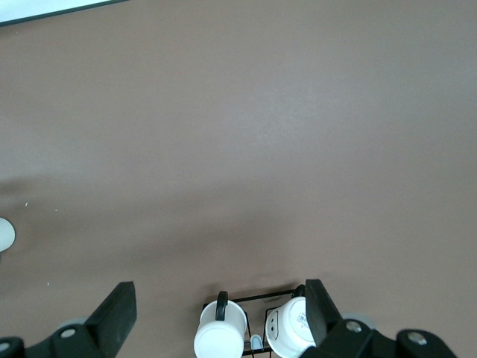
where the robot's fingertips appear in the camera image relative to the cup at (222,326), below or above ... above
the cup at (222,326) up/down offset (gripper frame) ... down by 24 centimeters
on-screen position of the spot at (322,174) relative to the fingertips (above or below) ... above
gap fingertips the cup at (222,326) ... 39 centimeters
